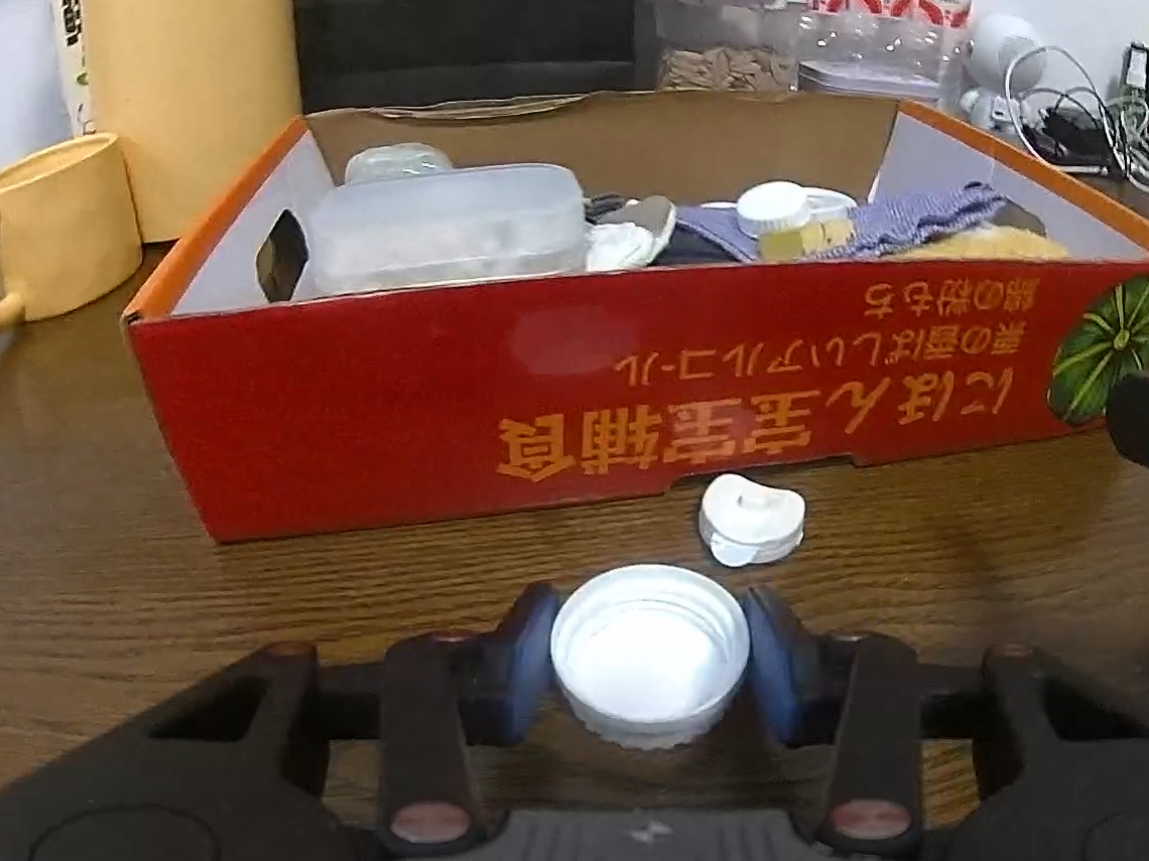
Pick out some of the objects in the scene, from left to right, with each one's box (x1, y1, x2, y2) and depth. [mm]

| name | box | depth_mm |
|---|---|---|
| clear plastic container | [305, 164, 586, 296] | 165 |
| blue cloth | [676, 182, 1006, 262] | 241 |
| small white plastic piece | [698, 473, 805, 567] | 189 |

